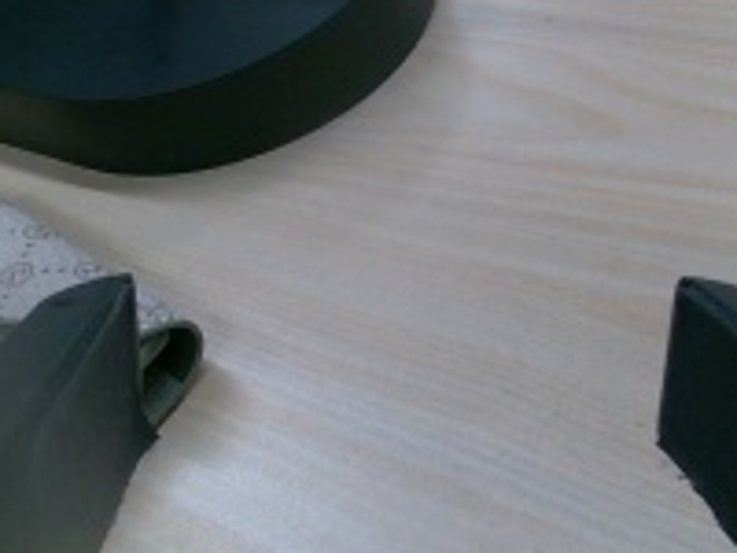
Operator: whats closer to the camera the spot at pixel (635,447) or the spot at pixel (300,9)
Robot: The spot at pixel (635,447), I think.
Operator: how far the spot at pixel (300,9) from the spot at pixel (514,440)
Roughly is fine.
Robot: That's roughly 17 cm.
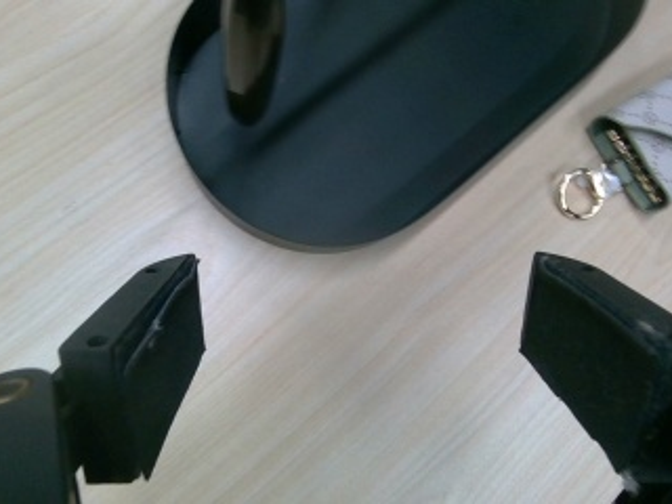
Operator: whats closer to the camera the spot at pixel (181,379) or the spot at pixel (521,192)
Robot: The spot at pixel (181,379), I think.
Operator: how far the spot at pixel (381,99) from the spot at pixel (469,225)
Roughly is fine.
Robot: That's roughly 8 cm.
